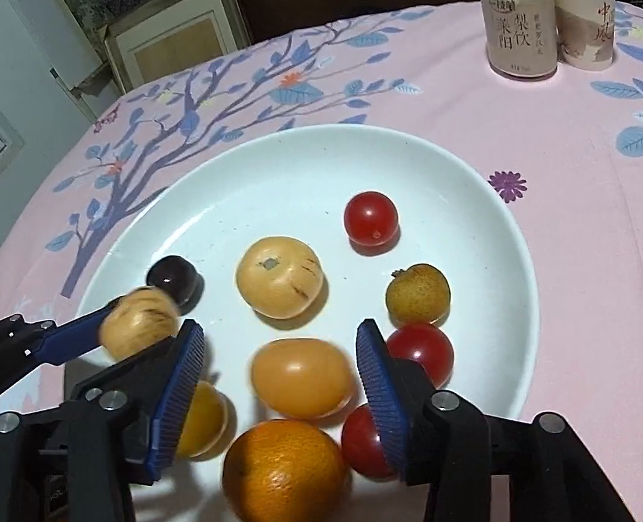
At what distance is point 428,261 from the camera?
0.618 ft

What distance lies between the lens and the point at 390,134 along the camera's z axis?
8.38 inches

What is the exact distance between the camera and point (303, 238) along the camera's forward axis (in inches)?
8.88

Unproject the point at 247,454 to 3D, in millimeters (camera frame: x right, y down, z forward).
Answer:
(-24, 69, 118)

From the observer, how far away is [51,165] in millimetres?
1122

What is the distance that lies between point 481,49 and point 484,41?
0.64 inches

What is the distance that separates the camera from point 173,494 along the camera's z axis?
0.493ft

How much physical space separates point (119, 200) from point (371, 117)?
0.843ft

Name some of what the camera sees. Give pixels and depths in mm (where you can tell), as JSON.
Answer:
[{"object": "white paper cup", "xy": [583, 17]}, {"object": "pink tablecloth", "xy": [585, 280], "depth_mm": 158}, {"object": "pale drink can", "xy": [518, 21], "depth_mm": 215}]

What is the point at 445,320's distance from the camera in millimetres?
168

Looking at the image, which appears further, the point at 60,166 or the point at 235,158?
the point at 60,166

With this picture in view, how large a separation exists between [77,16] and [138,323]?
1624 millimetres

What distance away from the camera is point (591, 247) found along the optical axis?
0.543 ft

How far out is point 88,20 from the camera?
1107 millimetres

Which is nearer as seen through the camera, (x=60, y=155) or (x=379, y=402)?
(x=379, y=402)

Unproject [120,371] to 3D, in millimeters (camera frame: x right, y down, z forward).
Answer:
(-77, 45, 129)

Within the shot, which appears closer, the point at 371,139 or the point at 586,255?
the point at 586,255

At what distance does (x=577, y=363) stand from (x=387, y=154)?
15.6cm
